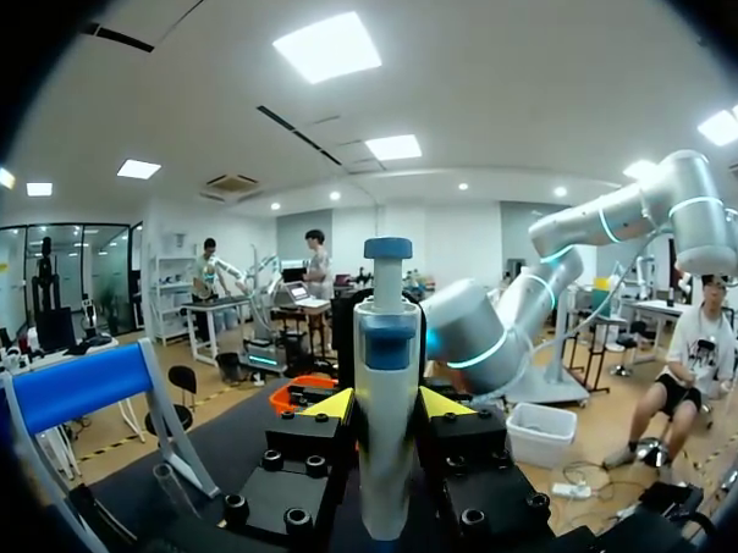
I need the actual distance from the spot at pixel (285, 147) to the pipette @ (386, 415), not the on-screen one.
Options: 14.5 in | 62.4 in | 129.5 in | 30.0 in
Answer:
129.5 in
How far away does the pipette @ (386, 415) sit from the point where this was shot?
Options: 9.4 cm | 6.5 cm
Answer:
9.4 cm
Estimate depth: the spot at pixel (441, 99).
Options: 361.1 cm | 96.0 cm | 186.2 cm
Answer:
186.2 cm
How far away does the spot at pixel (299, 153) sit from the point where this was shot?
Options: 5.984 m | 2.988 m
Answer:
2.988 m
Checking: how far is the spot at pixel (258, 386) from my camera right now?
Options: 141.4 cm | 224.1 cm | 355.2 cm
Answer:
224.1 cm
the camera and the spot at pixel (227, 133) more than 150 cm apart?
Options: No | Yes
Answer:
Yes
